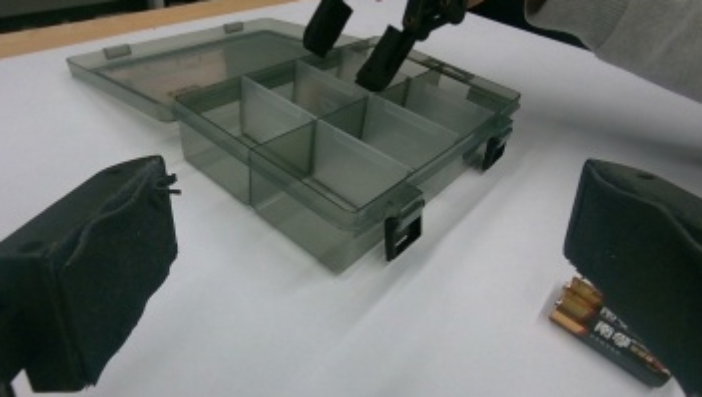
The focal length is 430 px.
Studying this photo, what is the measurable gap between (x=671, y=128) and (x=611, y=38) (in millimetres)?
167

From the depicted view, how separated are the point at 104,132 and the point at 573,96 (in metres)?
0.430

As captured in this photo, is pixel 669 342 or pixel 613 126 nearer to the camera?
pixel 669 342

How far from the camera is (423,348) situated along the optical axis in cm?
18.8

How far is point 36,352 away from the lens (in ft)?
0.199

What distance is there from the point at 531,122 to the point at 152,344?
343 mm

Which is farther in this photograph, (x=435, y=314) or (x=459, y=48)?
(x=459, y=48)

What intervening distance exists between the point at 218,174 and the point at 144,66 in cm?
16.0

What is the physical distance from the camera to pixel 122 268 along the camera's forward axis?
0.072 metres

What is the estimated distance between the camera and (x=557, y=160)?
335 mm

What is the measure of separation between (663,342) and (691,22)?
1.037 ft

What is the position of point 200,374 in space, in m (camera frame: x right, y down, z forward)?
(-0.057, 0.066, 0.162)

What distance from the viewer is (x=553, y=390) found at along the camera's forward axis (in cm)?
18.2

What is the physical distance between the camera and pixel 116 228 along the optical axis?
0.231 feet

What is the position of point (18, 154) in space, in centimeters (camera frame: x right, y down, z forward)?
(-19.1, -2.5, 24.2)

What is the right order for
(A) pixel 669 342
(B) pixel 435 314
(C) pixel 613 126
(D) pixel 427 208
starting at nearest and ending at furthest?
(A) pixel 669 342 → (B) pixel 435 314 → (D) pixel 427 208 → (C) pixel 613 126

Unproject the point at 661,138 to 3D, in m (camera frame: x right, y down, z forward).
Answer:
(0.284, -0.055, 0.400)

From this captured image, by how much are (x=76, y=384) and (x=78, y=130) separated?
253 mm

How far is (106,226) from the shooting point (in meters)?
0.068

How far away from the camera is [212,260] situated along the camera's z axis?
20.6 centimetres

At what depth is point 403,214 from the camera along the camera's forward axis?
0.678 ft

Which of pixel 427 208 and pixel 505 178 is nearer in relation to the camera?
pixel 427 208

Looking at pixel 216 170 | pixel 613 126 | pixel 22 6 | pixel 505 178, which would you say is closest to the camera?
pixel 216 170
